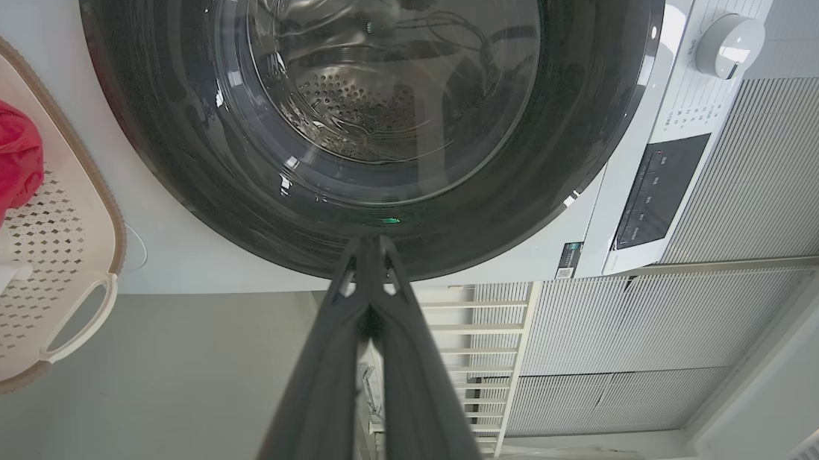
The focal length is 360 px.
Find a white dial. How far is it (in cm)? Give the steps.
Pixel: (733, 39)
Edge pixels: (703, 37), (757, 55)
Apparent size = sqrt((757 - 703)^2 + (55 - 37)^2) = 57 px
Physical size ≈ 5.2 cm
Distance = focal length * physical size / apparent size = 360 * 5.2 / 57 = 32.8 cm
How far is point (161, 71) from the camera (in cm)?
32.9
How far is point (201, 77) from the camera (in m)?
0.346
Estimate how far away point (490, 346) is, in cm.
206.5
